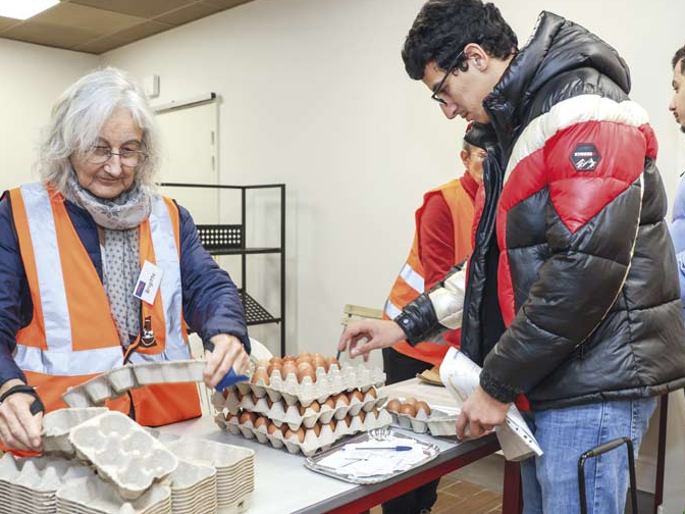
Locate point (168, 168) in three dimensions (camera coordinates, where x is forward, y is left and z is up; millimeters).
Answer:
(5608, 1399, 708)

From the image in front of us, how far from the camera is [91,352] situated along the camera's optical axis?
151 cm

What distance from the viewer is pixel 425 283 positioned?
8.41 ft

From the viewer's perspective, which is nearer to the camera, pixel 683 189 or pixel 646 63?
pixel 683 189

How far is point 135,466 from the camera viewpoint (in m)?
0.99

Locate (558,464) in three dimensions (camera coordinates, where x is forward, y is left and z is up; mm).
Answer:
(1355, -430, -414)

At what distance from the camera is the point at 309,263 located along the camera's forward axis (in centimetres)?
441

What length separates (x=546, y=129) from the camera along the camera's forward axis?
1.29 m

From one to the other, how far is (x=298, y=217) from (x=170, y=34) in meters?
2.06

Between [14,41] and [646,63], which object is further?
[14,41]

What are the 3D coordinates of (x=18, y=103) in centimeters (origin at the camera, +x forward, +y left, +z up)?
(593, 274, 129)

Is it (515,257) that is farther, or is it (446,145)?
(446,145)

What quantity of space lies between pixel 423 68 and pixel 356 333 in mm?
700

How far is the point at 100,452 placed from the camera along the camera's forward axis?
1.01 m

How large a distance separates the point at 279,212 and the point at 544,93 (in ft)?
11.1

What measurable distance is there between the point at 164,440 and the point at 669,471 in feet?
7.44

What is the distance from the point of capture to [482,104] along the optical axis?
146cm

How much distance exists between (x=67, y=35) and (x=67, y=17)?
566mm

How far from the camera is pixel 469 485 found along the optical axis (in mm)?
3384

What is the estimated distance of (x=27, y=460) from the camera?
3.57 ft

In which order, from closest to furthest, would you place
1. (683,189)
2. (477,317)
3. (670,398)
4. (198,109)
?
(477,317) < (683,189) < (670,398) < (198,109)

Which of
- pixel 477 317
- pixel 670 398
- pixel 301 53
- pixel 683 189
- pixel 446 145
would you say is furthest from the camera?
pixel 301 53

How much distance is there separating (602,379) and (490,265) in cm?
35
